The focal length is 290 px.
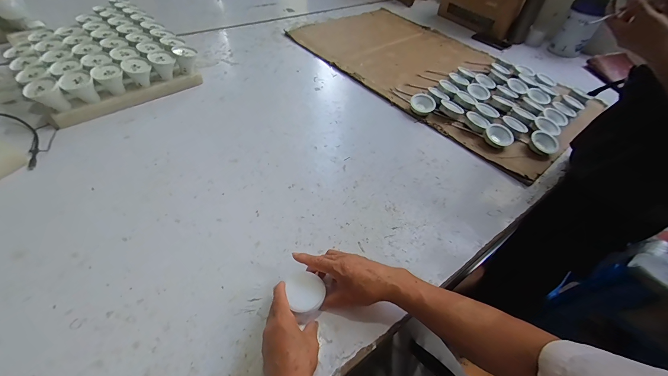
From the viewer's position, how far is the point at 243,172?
0.640m

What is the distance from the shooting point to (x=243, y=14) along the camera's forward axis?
1344 millimetres

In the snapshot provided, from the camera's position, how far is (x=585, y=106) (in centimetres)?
92.5

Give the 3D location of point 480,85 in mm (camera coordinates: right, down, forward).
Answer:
(474, -331, 924)

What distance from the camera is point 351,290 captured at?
1.372 ft

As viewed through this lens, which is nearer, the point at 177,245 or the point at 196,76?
the point at 177,245

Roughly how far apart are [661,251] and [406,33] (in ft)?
3.633

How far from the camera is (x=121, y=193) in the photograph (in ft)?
1.889

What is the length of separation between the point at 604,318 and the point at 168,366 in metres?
1.201

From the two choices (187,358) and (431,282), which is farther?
(431,282)

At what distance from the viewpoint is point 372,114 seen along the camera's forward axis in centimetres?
80.2

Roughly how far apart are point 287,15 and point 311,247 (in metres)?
1.226

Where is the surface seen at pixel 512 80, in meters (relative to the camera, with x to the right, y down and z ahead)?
(0.603, -0.363, 0.963)

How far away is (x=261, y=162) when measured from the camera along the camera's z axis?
0.668 meters

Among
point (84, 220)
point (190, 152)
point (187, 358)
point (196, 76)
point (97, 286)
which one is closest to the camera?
point (187, 358)

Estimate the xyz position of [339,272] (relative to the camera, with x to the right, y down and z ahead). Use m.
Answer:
(0.008, 0.125, 0.424)

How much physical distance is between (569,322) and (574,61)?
1.018 m

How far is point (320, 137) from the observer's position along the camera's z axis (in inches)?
29.42

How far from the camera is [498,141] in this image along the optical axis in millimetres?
760

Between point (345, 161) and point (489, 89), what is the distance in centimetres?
58.1

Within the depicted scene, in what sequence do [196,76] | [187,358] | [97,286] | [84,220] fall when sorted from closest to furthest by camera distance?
1. [187,358]
2. [97,286]
3. [84,220]
4. [196,76]

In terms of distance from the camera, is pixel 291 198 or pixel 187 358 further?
pixel 291 198

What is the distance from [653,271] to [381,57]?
3.426ft
